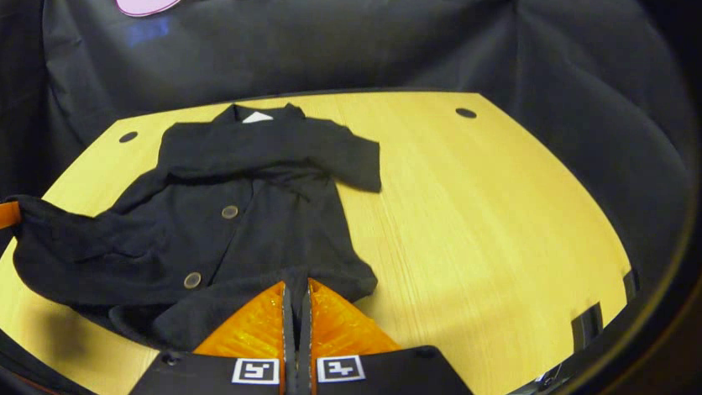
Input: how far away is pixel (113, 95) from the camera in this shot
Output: 57.4 cm.
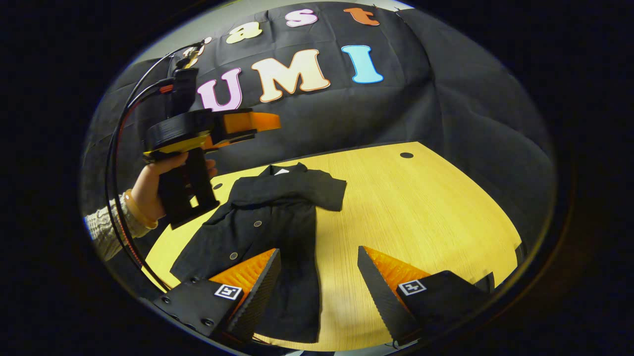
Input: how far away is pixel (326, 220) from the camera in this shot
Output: 34.0 cm.
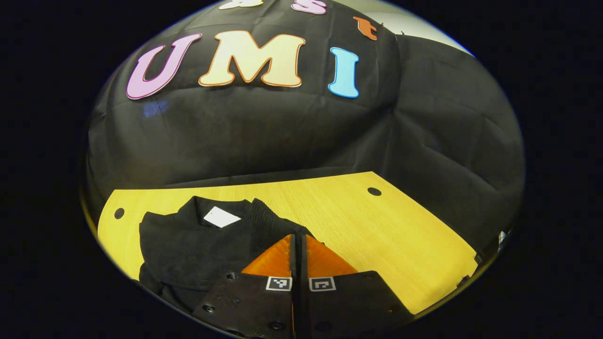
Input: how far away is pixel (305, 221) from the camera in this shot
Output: 30.4 cm.
